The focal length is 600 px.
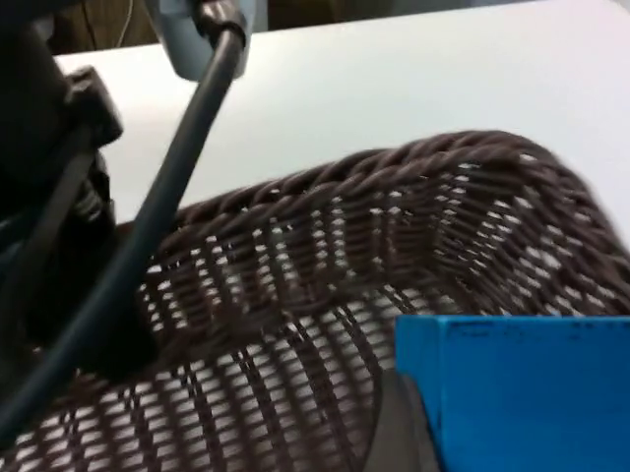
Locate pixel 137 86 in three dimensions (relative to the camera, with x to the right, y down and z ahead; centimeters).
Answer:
(-15.8, -15.0, 54.1)

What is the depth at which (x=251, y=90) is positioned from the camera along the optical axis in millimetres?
547

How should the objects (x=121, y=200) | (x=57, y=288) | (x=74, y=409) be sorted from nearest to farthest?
1. (x=57, y=288)
2. (x=74, y=409)
3. (x=121, y=200)

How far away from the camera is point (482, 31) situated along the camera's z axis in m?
0.610

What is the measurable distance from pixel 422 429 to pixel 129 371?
170 mm

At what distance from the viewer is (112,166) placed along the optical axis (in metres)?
0.491

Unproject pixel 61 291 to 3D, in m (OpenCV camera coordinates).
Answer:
(-0.080, 0.012, 0.193)

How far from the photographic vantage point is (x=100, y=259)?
0.208 metres

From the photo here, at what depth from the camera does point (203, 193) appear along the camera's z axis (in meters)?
0.483

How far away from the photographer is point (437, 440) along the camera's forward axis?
85mm

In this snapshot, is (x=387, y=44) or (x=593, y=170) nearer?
(x=593, y=170)

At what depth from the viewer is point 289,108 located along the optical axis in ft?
1.766

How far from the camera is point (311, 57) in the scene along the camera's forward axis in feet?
1.889

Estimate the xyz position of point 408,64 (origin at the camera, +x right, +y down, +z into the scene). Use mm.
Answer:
(90, -181, 578)

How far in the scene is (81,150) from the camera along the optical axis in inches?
7.65

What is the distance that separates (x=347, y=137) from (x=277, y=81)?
0.091 meters

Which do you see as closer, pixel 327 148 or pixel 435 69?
pixel 327 148

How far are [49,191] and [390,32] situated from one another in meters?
0.489

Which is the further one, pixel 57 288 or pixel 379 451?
pixel 57 288

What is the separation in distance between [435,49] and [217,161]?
0.252m

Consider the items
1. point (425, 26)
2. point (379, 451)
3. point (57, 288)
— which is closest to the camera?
point (379, 451)

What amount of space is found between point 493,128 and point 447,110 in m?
0.044

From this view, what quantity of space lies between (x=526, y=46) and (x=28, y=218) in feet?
1.814
